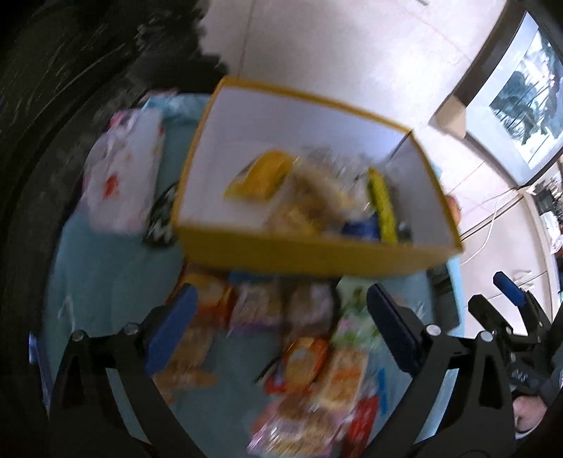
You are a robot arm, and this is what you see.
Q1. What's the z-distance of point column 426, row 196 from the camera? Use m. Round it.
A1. 0.28 metres

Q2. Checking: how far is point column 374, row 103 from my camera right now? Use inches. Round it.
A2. 16 inches

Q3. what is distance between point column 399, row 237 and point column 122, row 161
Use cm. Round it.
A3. 39 centimetres

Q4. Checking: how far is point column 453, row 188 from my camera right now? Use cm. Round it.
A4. 63 centimetres

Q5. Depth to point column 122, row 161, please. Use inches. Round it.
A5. 8 inches

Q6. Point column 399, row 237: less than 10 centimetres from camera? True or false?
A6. false

